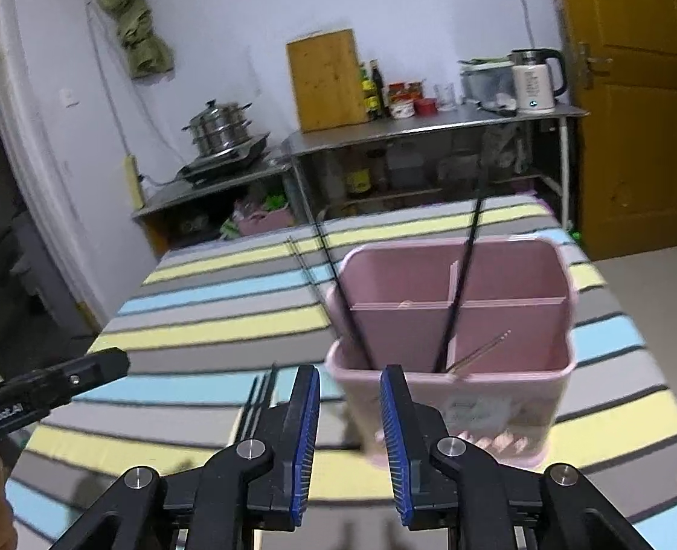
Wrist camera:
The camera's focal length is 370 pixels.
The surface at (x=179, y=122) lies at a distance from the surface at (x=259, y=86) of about 465 mm.
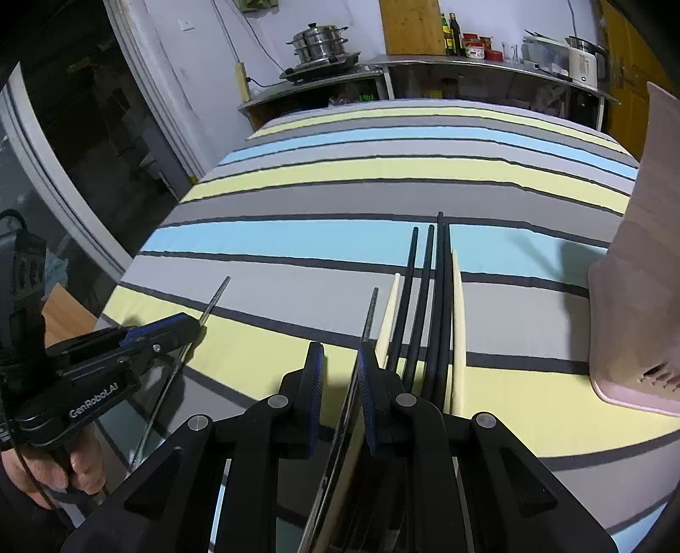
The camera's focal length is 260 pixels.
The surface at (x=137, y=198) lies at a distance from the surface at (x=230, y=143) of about 2359 mm.
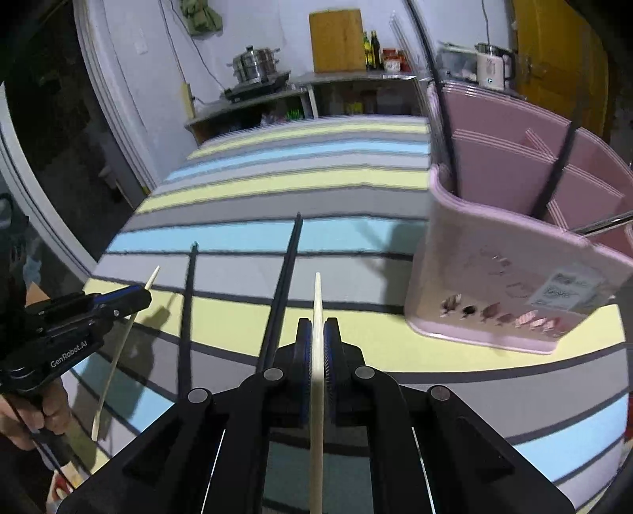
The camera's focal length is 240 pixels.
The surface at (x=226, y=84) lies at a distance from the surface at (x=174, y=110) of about 502 mm.
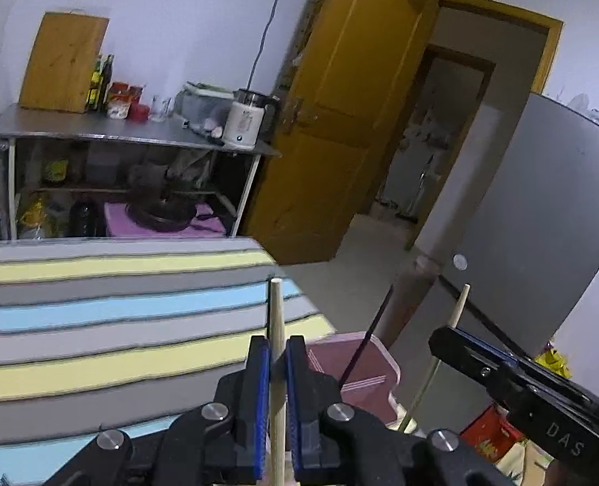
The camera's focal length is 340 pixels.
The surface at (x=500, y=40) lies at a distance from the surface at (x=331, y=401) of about 3361 mm.
